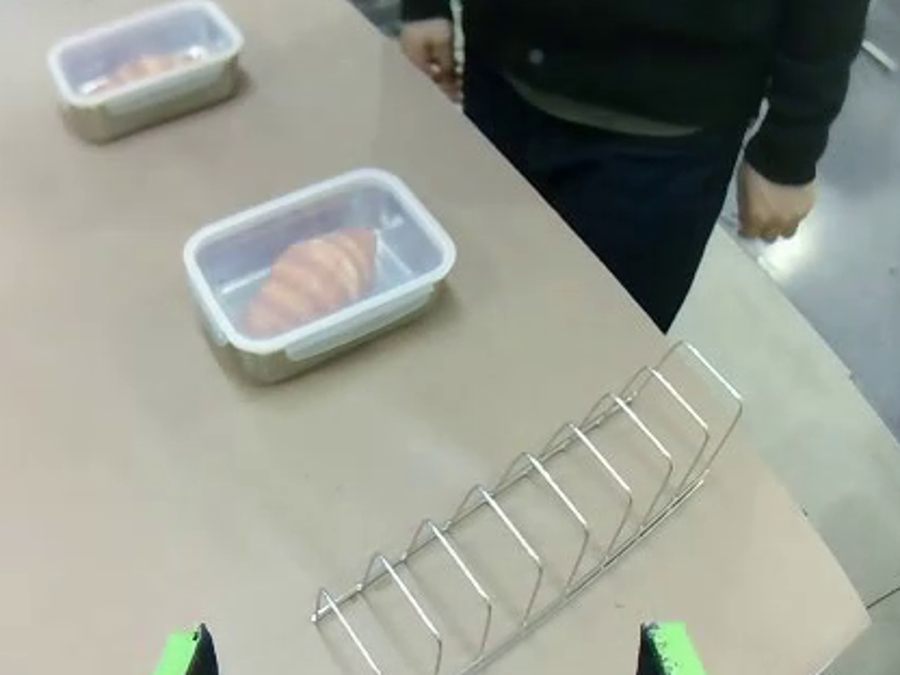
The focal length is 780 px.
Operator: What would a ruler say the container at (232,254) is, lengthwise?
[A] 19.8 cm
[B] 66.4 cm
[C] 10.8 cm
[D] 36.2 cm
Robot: A
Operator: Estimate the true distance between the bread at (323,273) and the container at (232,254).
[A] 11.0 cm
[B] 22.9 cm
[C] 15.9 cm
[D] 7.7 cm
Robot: D
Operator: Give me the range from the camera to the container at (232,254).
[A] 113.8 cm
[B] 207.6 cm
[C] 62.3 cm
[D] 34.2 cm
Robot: C
